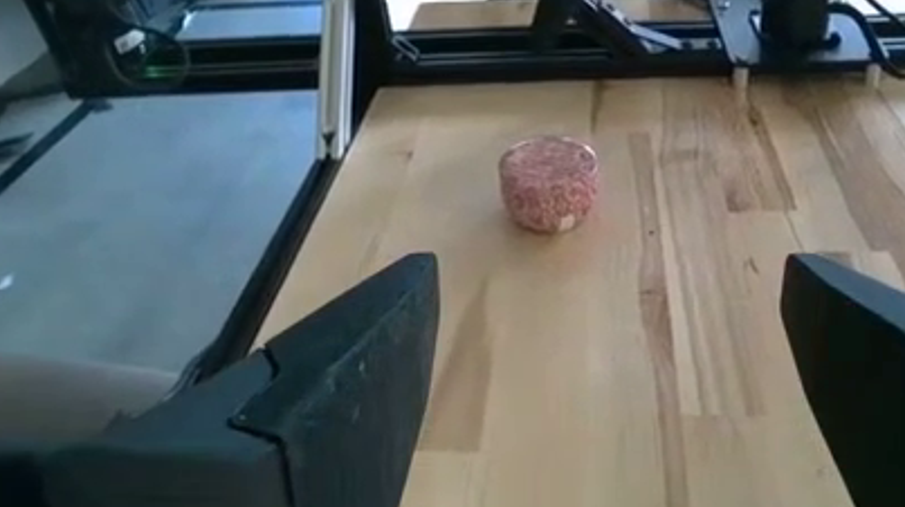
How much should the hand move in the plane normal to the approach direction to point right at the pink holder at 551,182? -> It's 1.4 cm to the left and 11.5 cm down in the gripper's frame.
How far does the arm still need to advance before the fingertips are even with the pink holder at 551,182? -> About 31.1 cm along the axis.
